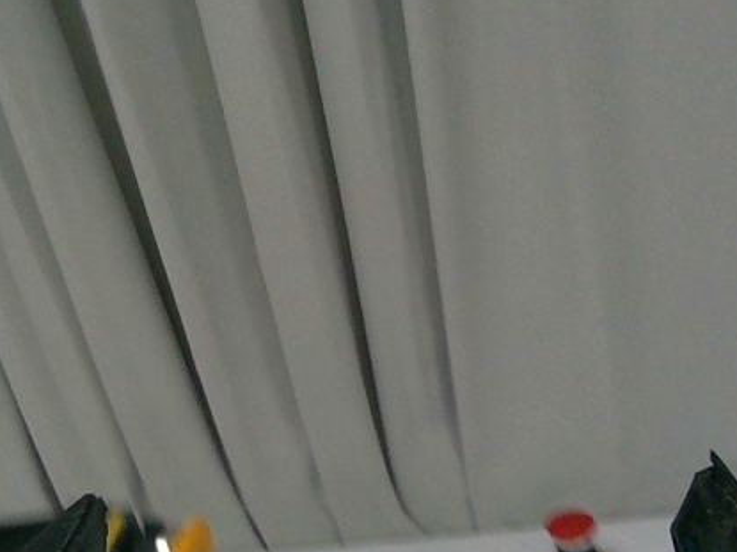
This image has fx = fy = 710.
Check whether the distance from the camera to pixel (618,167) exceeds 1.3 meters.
No.
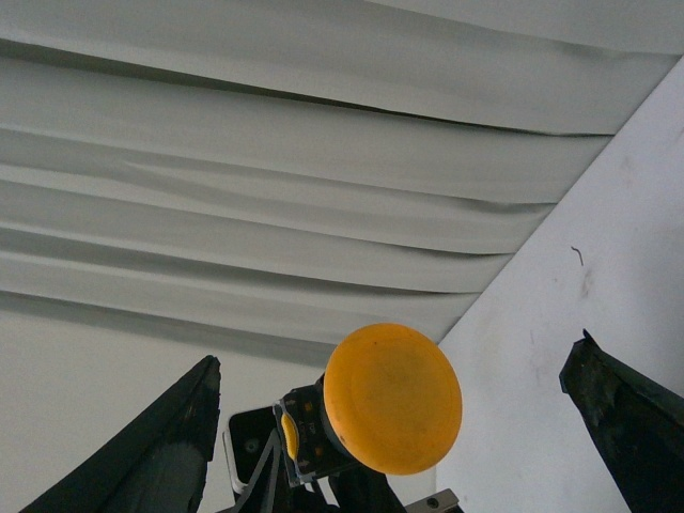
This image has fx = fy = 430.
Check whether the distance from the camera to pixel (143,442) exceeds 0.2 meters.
No.
